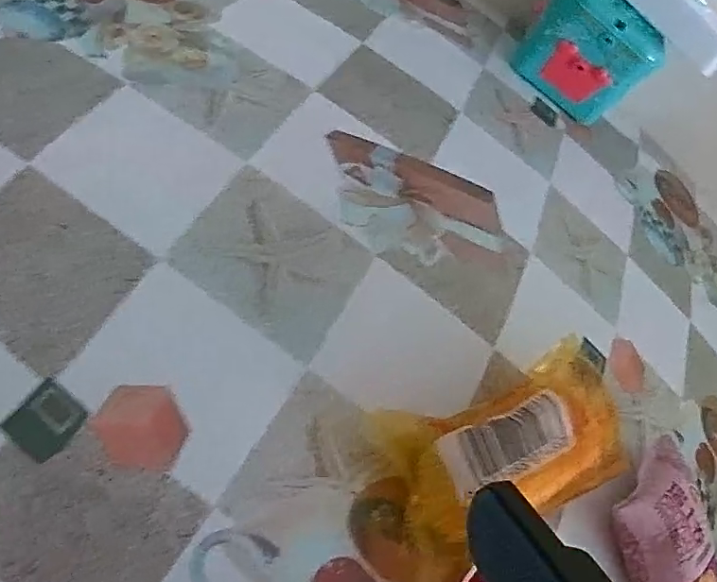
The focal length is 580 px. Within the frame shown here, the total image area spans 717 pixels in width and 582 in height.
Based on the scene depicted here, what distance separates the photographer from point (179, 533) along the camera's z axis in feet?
0.552

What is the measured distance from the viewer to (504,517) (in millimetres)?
99

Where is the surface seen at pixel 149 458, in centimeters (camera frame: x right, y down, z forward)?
(-6.6, 5.5, 17.5)

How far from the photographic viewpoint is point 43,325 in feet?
0.578

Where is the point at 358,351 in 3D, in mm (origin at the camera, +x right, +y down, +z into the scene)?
(0, 24, 226)

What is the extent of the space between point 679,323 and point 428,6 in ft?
0.867

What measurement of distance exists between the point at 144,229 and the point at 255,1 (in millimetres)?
167

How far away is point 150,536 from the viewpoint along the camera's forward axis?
0.164 metres

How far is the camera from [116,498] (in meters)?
0.164

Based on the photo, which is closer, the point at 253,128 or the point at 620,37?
the point at 253,128

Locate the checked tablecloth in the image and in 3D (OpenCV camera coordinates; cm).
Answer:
(71, 257), at (-10.2, -1.3, 19.1)

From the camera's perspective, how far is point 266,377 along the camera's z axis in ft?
0.671

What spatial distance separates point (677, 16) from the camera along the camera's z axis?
29.5 centimetres

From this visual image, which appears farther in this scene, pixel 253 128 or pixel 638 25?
pixel 638 25

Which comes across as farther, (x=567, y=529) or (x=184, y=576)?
(x=567, y=529)

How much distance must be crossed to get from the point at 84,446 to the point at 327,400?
8.8cm

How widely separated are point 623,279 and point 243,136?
0.759ft

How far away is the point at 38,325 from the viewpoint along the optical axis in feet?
0.576
